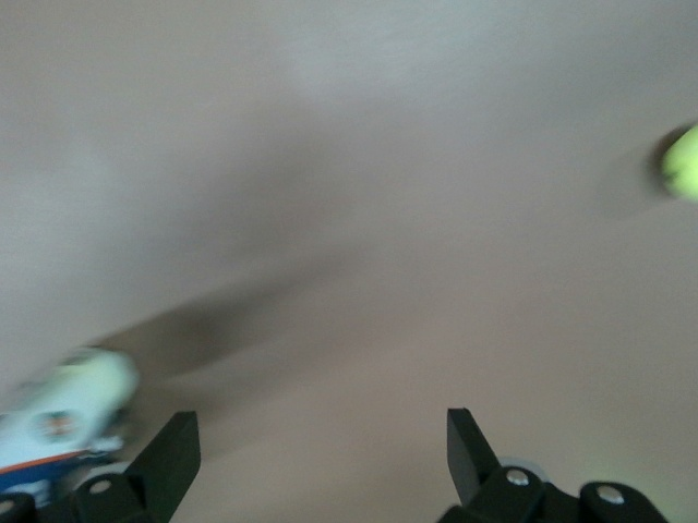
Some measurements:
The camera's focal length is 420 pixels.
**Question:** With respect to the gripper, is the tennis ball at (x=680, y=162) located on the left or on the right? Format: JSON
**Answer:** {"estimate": "right"}

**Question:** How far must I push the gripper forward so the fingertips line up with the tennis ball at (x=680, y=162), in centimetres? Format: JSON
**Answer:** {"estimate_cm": 21.9}

